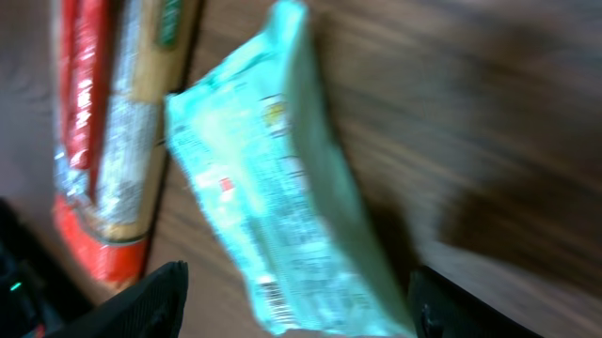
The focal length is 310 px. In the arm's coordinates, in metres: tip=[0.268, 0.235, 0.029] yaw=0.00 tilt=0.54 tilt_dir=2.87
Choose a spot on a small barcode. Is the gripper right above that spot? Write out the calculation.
Small barcode: pixel (280, 311)
Going straight down, the gripper lands at: (317, 258)
Gap right in the picture ≈ -0.019 m
Gap up in the picture ≈ -0.035 m
Picture right, in the arm's axes = (cos(yaw), sin(yaw)) = (cos(0.00), sin(0.00)) = (1.000, 0.000)
Picture up, in the arm's axes = (-sin(yaw), cos(yaw)) = (0.000, 1.000)
Move = gap right · picture right + gap up · picture up = -0.019 · (1.000, 0.000) + (-0.035) · (0.000, 1.000) = (-0.019, -0.035) m
Target = tip + move = (0.268, 0.235) + (-0.019, -0.035) = (0.249, 0.200) m
Distance to move = √((-0.019)² + (-0.035)²) = 0.040 m
Lined up (within 0.02 m)? 0.040 ≥ 0.02, so no
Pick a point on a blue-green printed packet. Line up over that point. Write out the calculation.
Blue-green printed packet: pixel (256, 150)
Going straight down, the gripper lands at: (317, 258)
Gap right in the picture ≈ -0.023 m
Gap up in the picture ≈ 0.035 m
Picture right, in the arm's axes = (cos(yaw), sin(yaw)) = (cos(0.00), sin(0.00)) = (1.000, 0.000)
Picture up, in the arm's axes = (-sin(yaw), cos(yaw)) = (0.000, 1.000)
Move = gap right · picture right + gap up · picture up = -0.023 · (1.000, 0.000) + 0.035 · (0.000, 1.000) = (-0.023, 0.035) m
Target = tip + move = (0.268, 0.235) + (-0.023, 0.035) = (0.245, 0.270) m
Distance to move = √((-0.023)² + 0.035²) = 0.042 m
Lined up already (within 0.02 m)? 0.042 ≥ 0.02, so no
